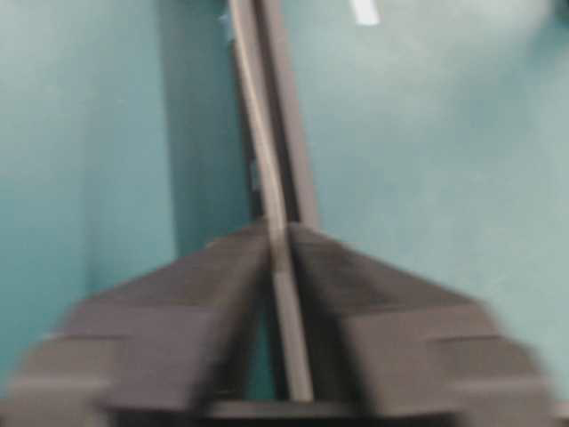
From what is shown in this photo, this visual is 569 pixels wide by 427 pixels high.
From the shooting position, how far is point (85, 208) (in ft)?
0.711

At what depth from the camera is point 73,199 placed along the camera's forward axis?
0.217m

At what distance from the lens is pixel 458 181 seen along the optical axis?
0.856 ft

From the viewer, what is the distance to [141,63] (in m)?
0.249

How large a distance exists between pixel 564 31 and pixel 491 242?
0.150m

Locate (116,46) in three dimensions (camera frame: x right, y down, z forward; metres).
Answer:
(-0.070, -0.072, 0.249)

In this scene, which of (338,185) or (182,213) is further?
(338,185)

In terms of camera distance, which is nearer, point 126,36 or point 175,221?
point 175,221

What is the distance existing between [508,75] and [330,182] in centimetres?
12.5

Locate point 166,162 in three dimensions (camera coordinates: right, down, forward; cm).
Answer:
(-4.4, -1.9, 23.2)

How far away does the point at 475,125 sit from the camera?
0.277 metres

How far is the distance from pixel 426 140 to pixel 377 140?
0.98 inches

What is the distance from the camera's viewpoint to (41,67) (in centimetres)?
23.7

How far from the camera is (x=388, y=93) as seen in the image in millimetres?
273

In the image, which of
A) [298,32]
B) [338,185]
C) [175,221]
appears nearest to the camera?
[175,221]

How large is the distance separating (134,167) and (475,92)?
0.173 metres

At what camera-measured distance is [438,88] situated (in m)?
0.281

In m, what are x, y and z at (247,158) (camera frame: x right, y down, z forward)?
(-0.011, -0.020, 0.226)

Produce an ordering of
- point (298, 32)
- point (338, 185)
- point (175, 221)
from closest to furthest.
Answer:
point (175, 221)
point (338, 185)
point (298, 32)

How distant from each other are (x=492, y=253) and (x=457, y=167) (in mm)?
43

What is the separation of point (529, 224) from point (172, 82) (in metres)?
0.174

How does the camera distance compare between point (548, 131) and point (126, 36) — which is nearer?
point (126, 36)

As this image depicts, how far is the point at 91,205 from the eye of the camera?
0.713 ft
